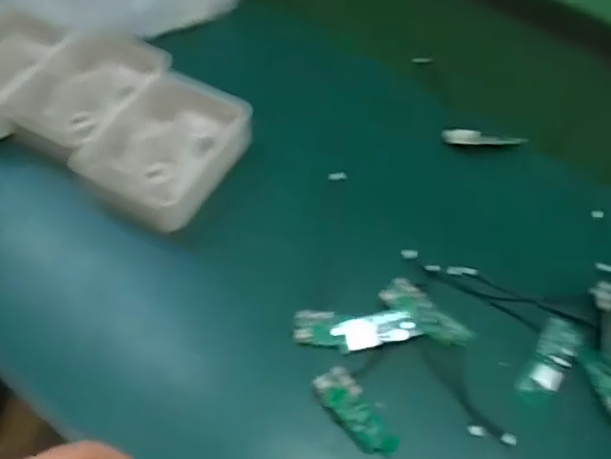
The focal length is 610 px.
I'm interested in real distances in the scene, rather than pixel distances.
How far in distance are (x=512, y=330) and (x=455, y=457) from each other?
10.6 cm

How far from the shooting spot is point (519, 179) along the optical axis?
558 millimetres

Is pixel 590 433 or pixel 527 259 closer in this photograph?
pixel 590 433

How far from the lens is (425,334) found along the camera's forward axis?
0.453m

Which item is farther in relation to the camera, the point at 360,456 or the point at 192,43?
the point at 192,43

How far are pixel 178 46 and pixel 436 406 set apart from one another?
43.2 cm

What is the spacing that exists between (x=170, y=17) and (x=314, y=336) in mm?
369

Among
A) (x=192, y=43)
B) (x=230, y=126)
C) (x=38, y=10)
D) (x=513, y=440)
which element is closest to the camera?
(x=513, y=440)

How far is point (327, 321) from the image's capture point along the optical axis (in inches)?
18.11

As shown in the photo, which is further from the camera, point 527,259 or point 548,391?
point 527,259

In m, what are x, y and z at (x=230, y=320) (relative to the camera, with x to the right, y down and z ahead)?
(-0.065, 0.079, 0.530)

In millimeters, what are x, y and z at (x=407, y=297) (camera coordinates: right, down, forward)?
(78, 52, 469)

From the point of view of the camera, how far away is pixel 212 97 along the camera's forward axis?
0.530 metres

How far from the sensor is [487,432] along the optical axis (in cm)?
42.2

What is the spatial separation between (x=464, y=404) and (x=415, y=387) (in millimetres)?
36

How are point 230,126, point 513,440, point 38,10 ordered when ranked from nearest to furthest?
point 513,440, point 230,126, point 38,10

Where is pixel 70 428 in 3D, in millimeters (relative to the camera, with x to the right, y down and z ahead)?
(-171, 144, 445)

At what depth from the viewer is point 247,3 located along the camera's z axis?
666mm

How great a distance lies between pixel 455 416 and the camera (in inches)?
16.85

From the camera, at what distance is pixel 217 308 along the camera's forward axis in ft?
1.751

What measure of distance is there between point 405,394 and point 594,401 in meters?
0.133

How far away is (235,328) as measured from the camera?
0.528m

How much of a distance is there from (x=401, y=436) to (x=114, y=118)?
1.122 ft
